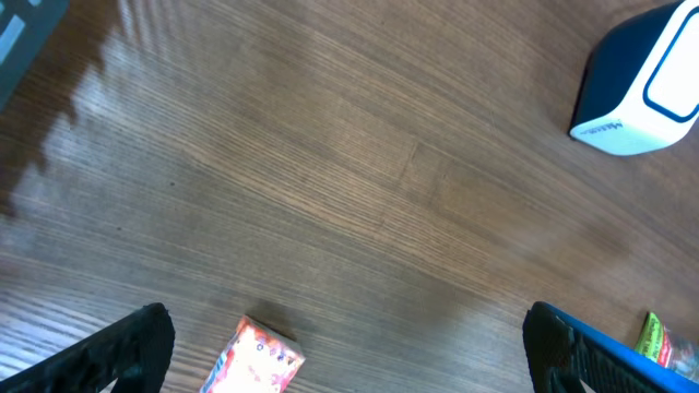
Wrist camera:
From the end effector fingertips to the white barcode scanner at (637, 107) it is 35.0 cm.
